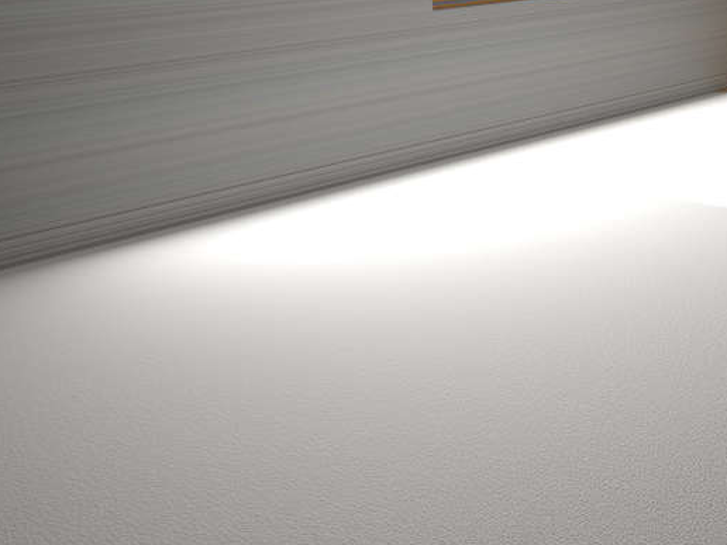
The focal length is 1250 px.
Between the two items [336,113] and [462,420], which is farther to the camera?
[336,113]

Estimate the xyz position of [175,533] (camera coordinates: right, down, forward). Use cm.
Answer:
(-30, 42, 206)

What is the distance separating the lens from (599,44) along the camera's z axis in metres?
6.37

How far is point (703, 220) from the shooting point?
3.97 m

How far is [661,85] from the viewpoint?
6.84 m

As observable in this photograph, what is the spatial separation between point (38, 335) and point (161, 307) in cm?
34

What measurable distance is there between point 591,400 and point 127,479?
2.97 feet

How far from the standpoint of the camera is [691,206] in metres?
4.20

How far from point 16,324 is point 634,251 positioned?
176cm

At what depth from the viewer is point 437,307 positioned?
323 cm

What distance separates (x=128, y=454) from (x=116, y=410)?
0.27 metres

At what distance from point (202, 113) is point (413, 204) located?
33.3 inches

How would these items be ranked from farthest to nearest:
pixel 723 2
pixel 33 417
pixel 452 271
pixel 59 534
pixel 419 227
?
pixel 723 2
pixel 419 227
pixel 452 271
pixel 33 417
pixel 59 534

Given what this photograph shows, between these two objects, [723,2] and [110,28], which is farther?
[723,2]

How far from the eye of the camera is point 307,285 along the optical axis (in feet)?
11.7

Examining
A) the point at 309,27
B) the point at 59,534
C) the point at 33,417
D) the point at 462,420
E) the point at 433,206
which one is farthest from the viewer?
the point at 309,27

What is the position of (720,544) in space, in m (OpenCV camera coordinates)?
(0.53, 0.41, 1.85)

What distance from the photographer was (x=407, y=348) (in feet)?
9.56

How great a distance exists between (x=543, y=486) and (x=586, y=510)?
0.12 metres

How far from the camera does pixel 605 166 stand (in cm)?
508

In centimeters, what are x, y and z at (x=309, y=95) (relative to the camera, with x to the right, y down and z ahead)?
(-22, -71, 496)

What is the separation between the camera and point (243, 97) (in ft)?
15.5
